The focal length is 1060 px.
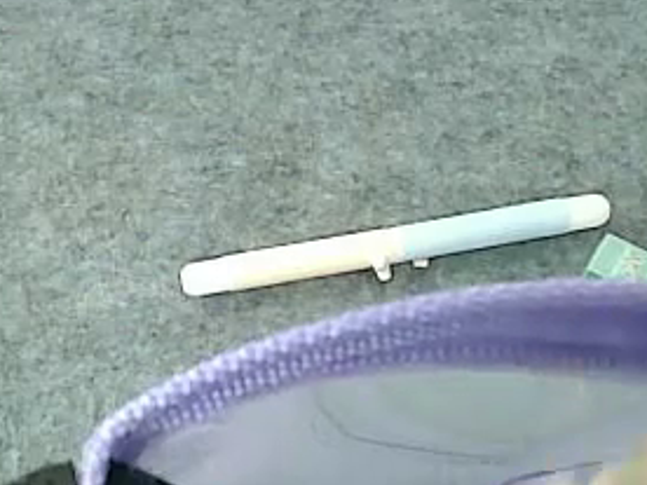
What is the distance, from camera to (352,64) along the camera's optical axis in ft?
1.242

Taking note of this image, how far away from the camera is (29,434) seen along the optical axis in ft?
1.006

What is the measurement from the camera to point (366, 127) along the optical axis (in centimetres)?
36.9

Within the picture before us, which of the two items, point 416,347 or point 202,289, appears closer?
point 416,347

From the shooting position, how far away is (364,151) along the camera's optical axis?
365 mm

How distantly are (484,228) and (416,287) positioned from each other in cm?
2.8

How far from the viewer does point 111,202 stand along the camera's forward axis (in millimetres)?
346

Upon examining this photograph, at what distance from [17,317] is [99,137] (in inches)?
2.79

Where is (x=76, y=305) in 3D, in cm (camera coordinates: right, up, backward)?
(-7.8, -2.0, -32.8)

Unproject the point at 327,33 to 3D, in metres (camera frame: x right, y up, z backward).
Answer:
(0.001, 0.073, -0.383)

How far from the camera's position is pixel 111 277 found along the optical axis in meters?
0.334

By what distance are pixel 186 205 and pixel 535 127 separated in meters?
0.121

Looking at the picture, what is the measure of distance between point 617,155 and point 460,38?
0.219 ft

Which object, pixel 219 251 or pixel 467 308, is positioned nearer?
pixel 467 308

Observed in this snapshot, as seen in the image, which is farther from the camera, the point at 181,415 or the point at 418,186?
the point at 418,186

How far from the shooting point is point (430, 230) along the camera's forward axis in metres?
0.337

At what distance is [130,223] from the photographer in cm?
34.4

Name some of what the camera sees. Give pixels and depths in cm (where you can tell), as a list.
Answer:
- small paper scrap [627, 258]: 35.5 cm
- purple pouch [409, 441]
